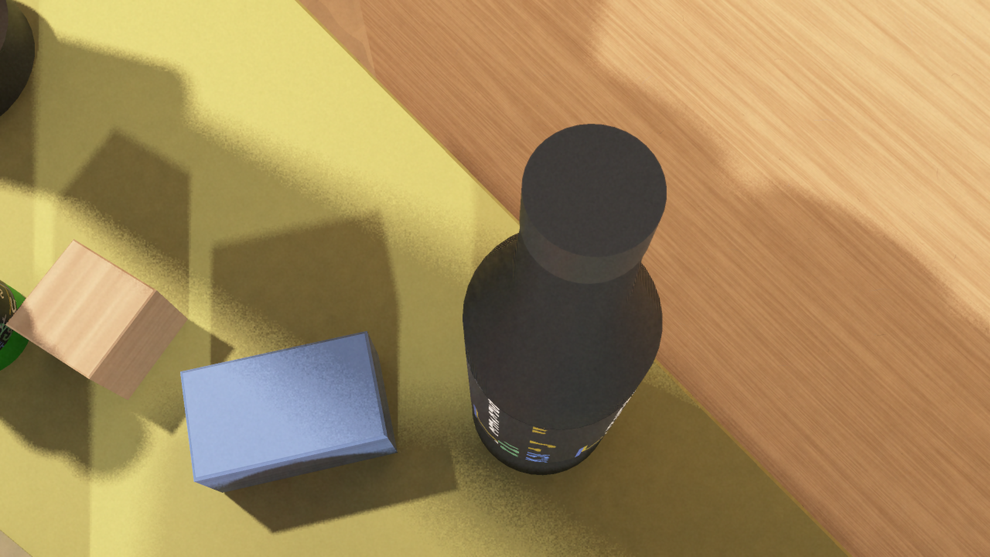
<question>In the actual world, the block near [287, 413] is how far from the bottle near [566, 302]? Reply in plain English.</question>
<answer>approx 18.4 centimetres</answer>
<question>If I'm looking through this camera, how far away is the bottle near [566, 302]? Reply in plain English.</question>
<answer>It's 22.0 centimetres away.</answer>
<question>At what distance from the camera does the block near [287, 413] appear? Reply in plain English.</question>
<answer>Roughly 36.9 centimetres.</answer>
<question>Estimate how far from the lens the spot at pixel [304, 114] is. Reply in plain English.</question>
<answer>Somewhere near 45.9 centimetres.</answer>
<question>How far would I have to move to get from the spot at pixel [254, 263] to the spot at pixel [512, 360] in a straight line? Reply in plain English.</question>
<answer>Roughly 21.1 centimetres.</answer>
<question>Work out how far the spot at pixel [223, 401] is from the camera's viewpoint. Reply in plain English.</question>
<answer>The spot at pixel [223, 401] sits about 37.1 centimetres away.</answer>
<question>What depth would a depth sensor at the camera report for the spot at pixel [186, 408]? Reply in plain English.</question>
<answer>37.0 centimetres, roughly.</answer>
